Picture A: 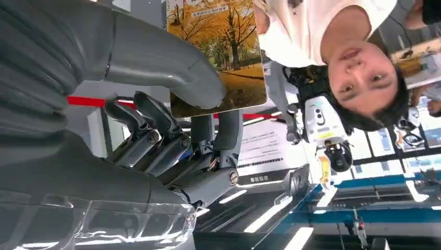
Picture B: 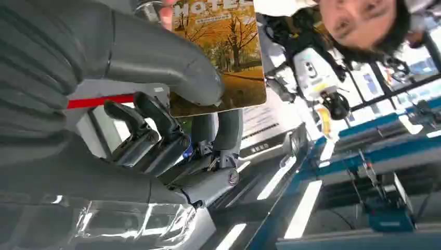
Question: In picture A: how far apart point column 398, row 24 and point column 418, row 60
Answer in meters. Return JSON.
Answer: {"value_m": 0.4}

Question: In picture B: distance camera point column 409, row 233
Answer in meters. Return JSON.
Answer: {"value_m": 1.1}

